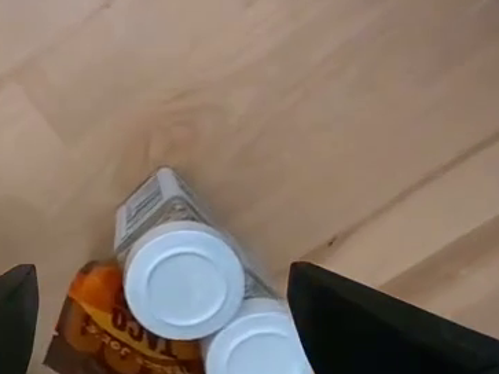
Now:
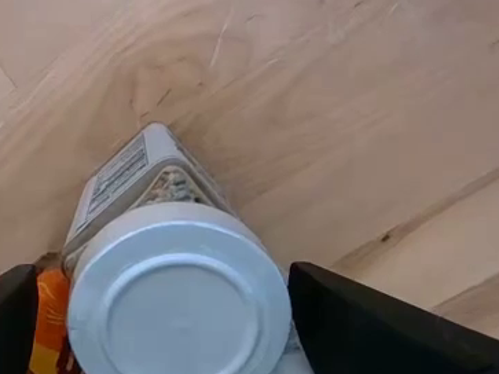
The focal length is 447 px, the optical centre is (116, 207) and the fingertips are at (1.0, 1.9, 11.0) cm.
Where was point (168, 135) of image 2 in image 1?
[174, 177]
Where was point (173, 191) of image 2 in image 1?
[179, 215]
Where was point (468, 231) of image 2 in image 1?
[390, 234]
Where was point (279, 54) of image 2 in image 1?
[245, 119]
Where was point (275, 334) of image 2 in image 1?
[237, 288]
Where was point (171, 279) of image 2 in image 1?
[178, 261]
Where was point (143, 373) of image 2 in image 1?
[167, 315]
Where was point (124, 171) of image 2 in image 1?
[147, 202]
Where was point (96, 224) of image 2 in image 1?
[134, 236]
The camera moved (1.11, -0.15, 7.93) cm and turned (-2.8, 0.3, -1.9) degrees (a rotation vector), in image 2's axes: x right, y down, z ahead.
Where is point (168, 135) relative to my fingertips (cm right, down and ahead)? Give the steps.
In image 1: (174, 177)
Lens distortion: small
Without the rotation = (174, 177) rotated by (2.8, -0.3, 1.9) degrees = (173, 157)
Parallax in y = 157 - 135 = 22 px
Pixels from centre = 157 - 207 = -50 px
Depth = (focal length * move down - pixels from centre * move ahead) / parallax = (447 * (-0.15) - (-50) * 7.93) / 22 = (-67.05 - (-396.5)) / 22 = 329.45 / 22 = 15.0 cm
Right of the camera = (x - centre x) * depth / focal length = (168 - 116) * 15.0 / 447 = 1.7 cm
Down from the camera = (y - centre y) * depth / focal length = (135 - 207) * 15.0 / 447 = -2.4 cm
Offset = (right, down, depth) - fingertips = (1.7, -2.4, 15.0) - (1.0, 1.9, 11.0) = (0.7, -4.3, 4.0) cm
Would closing now pinch that exact spot? no
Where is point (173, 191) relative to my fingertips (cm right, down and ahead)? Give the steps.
In image 1: (179, 215)
Lens distortion: small
Without the rotation = (179, 215) rotated by (2.8, -0.3, 1.9) degrees = (177, 195)
Parallax in x = 177 - 173 = 4 px, too small to triangulate
Depth by eye ~ 10.3 cm
Right of the camera = (x - centre x) * depth / focal length = (173 - 116) * 10.3 / 447 = 1.3 cm
Down from the camera = (y - centre y) * depth / focal length = (191 - 207) * 10.3 / 447 = -0.4 cm
Offset = (right, down, depth) - fingertips = (1.3, -0.4, 10.3) - (1.0, 1.9, 11.0) = (0.3, -2.3, -0.7) cm
Would closing now pinch that exact spot? no
